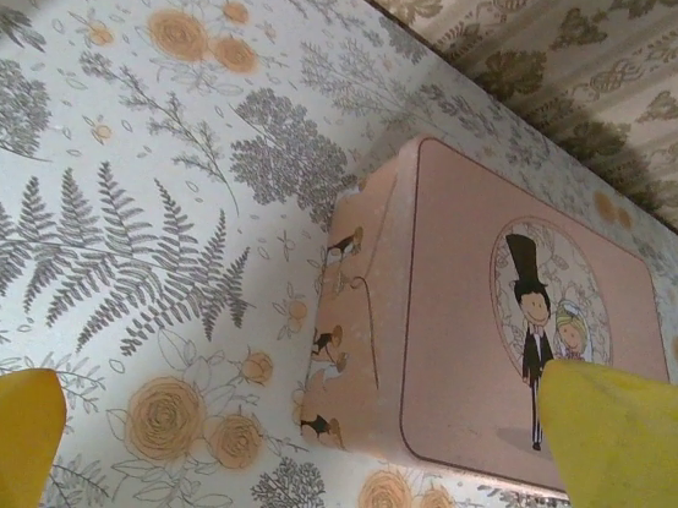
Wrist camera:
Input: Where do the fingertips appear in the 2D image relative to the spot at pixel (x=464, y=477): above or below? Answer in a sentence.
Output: The fingertips appear above the spot at pixel (x=464, y=477) in the 2D image.
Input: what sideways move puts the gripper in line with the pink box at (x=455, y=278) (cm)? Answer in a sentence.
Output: The lateral move that lines the hand up with the pink box is 9 cm to the right.
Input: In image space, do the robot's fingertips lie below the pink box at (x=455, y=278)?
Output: Yes.
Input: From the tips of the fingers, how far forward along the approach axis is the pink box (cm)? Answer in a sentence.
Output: Depth-wise, along the approach, the pink box lies in front of the fingers by 15 cm.
